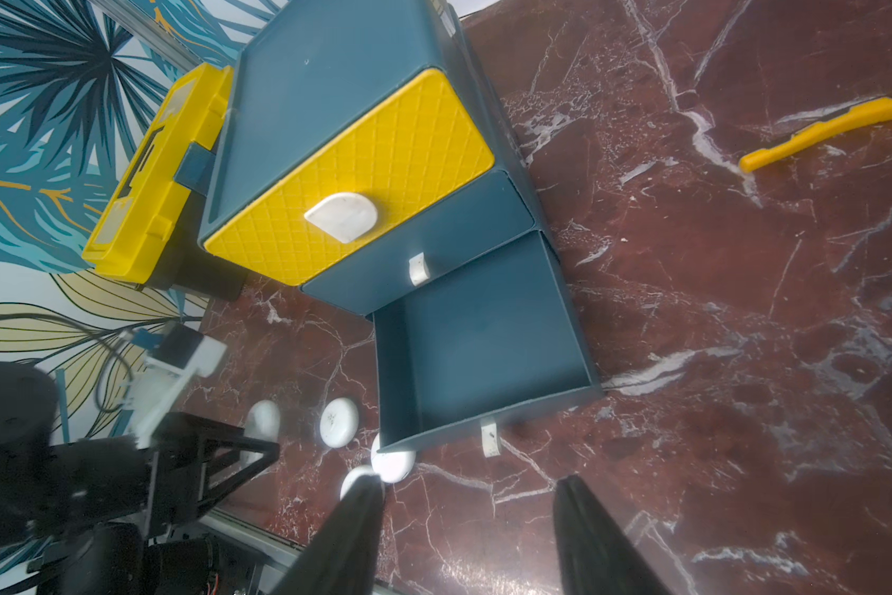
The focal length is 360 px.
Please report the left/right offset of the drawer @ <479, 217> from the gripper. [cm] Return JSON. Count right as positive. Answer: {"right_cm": 0.9}
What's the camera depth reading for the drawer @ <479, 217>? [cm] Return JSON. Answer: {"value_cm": 25.9}
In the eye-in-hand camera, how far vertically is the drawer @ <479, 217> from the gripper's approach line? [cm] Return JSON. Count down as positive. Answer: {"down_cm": -1.5}
